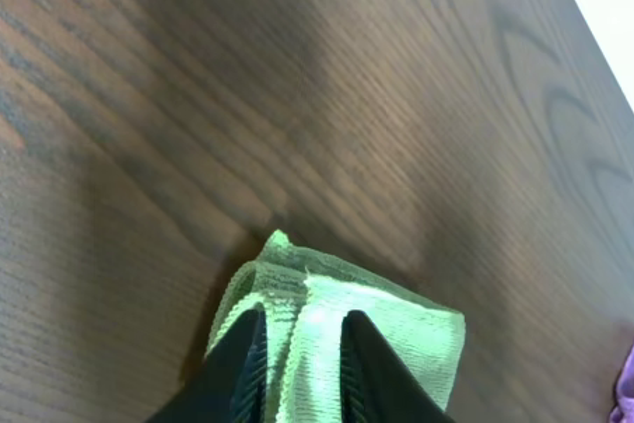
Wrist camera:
Are the gripper and the cloth near (307,287) aligned to within 0.02 m? Yes or no?
no
How far forward, along the gripper's axis, is the cloth near (307,287) from the tips of the jaws?
approx. 0.069 m
